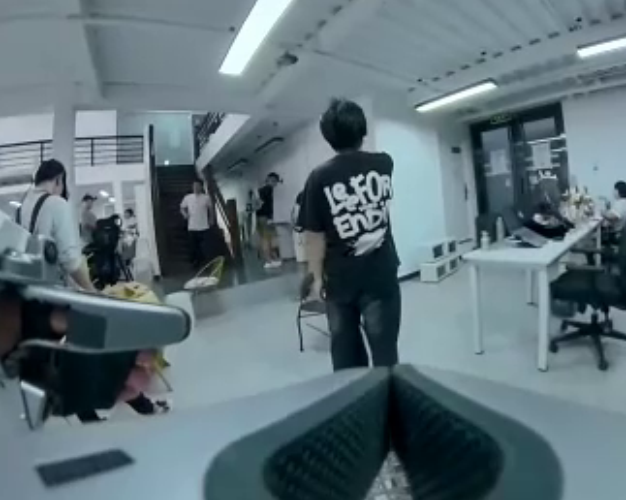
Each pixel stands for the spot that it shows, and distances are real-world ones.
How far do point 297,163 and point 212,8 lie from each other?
3252mm

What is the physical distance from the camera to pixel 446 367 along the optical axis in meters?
1.790

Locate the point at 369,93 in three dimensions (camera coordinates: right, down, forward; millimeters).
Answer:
(701, -2160, 3631)

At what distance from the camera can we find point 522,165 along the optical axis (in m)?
3.915

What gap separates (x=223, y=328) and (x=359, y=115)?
8.938 feet

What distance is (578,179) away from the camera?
312.6 centimetres

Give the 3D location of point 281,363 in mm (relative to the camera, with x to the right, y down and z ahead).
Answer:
(-265, 893, 2309)

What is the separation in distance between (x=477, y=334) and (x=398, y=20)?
9.153ft

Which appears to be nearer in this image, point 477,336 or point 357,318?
point 357,318

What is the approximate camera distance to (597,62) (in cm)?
197.8

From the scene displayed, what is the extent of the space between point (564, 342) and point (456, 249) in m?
2.689

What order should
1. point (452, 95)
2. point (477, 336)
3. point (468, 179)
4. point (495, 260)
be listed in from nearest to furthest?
point (495, 260) < point (477, 336) < point (452, 95) < point (468, 179)

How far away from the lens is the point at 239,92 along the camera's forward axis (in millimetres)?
3652

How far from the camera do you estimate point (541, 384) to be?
51.10 inches

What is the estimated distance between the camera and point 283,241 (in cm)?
515.4

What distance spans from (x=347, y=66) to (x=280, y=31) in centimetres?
98.9

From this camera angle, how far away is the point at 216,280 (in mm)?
3537

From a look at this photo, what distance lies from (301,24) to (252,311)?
3.161 m

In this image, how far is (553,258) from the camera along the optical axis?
1.315m

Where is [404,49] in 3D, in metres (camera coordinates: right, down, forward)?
(0.899, -2.204, 2.634)

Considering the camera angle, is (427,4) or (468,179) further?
(468,179)

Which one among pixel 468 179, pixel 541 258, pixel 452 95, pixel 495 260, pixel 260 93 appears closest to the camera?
pixel 541 258

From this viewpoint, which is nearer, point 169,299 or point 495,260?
point 495,260
